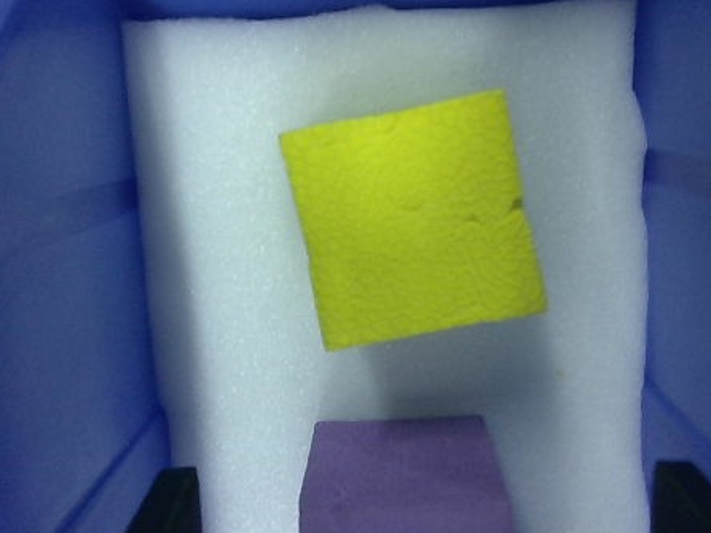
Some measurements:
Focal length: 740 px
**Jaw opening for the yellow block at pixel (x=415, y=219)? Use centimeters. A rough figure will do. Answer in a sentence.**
The real width of the yellow block at pixel (x=415, y=219) is roughly 6 cm.

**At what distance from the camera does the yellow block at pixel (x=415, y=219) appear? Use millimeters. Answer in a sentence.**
The distance between the lens and the yellow block at pixel (x=415, y=219) is 188 mm.

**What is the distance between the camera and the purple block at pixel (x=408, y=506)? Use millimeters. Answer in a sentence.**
In this image, the depth of the purple block at pixel (x=408, y=506) is roughly 202 mm.

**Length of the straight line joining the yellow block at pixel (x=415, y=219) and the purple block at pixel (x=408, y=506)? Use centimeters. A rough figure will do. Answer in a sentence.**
The purple block at pixel (x=408, y=506) lies at a distance from the yellow block at pixel (x=415, y=219) of about 8 cm.

